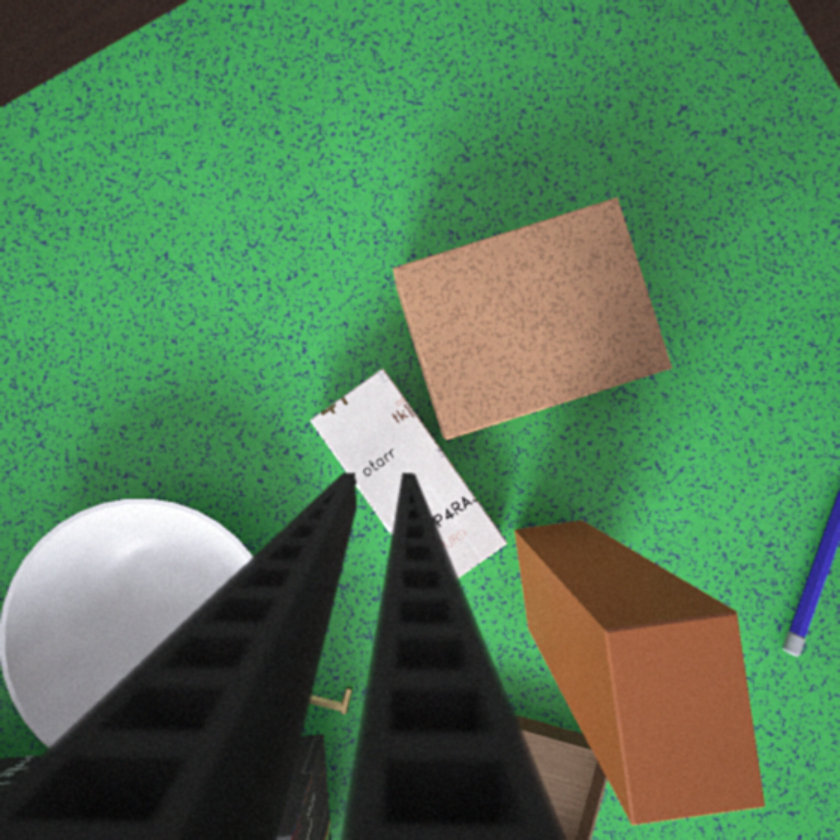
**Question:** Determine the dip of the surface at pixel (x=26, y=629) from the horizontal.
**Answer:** 59°

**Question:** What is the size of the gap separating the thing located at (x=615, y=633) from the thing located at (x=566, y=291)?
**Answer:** 2.7 inches

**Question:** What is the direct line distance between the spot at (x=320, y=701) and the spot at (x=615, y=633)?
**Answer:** 8.7 inches

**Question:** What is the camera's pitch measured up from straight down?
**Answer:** 1°

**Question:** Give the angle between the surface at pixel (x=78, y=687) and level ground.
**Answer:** 47°

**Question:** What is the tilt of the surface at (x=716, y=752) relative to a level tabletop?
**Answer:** 0°

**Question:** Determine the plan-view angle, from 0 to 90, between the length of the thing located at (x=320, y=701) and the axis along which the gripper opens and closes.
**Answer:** 14°

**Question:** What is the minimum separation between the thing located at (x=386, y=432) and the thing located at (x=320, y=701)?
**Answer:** 3.3 inches

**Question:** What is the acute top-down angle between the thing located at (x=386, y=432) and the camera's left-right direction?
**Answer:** 55°

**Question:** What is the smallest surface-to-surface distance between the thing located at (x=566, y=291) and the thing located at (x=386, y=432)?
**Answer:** 0.2 inches

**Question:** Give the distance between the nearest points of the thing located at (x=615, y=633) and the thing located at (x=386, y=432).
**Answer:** 0.3 inches

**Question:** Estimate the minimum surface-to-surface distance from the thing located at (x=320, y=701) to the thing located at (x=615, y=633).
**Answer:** 4.5 inches

